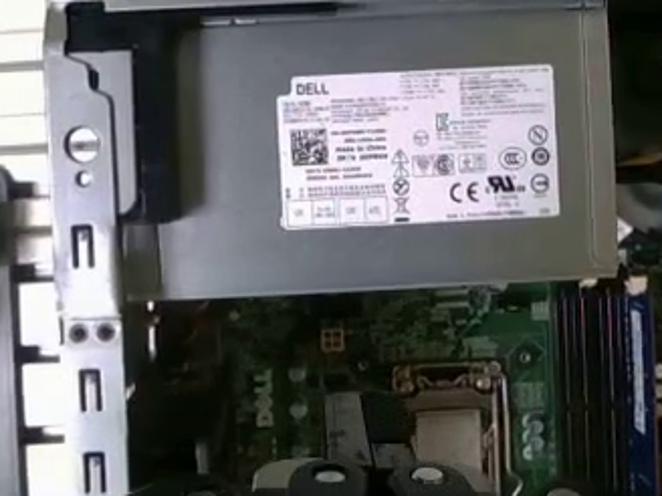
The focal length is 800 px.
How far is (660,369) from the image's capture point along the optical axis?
37.0cm

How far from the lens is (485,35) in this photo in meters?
0.22

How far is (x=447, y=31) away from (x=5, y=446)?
291 millimetres

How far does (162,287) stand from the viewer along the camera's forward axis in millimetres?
223

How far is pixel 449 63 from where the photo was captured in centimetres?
22.1

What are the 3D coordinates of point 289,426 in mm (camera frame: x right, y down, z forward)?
(-19, 81, 374)

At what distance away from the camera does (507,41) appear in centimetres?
22.1

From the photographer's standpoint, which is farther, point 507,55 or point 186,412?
point 186,412

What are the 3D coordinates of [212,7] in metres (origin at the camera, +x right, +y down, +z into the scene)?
(-0.031, -0.064, 0.206)

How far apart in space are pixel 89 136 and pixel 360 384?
0.21m

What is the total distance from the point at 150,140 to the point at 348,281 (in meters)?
0.07

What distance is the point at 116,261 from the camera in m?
0.21

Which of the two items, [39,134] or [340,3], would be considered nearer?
[340,3]

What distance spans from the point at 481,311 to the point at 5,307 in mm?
223

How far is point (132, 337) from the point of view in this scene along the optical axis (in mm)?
218

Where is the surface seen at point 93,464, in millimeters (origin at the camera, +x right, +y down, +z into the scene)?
(-63, 57, 213)

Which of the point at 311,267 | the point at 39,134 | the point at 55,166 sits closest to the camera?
the point at 55,166

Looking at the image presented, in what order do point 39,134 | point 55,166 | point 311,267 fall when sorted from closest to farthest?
1. point 55,166
2. point 311,267
3. point 39,134

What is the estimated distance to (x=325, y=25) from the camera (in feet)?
0.71

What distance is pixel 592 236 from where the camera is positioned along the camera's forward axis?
0.749 ft

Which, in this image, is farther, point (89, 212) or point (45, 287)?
point (45, 287)

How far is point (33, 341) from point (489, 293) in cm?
21.6

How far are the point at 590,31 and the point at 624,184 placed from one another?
17.4cm
